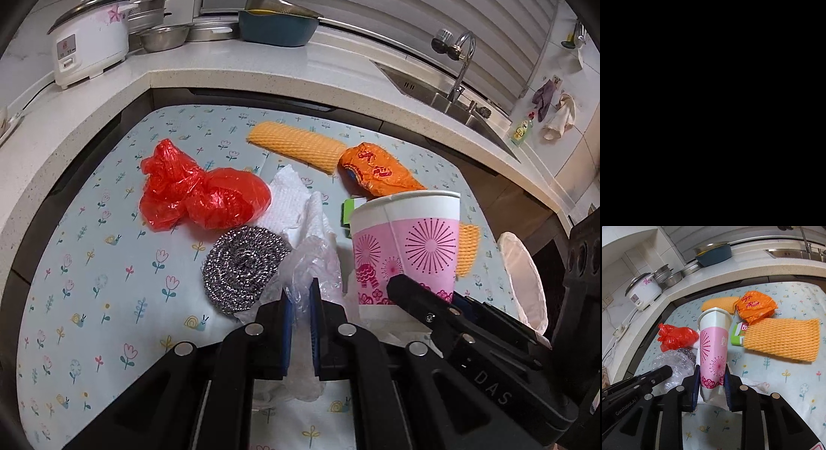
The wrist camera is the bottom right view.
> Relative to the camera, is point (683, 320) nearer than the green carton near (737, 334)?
No.
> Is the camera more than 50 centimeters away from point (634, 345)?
No.
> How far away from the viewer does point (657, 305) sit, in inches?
19.4 inches.
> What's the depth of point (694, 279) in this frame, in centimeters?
50.0 centimeters.
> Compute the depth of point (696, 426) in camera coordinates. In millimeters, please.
135 millimeters.
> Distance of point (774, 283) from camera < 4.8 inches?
No.
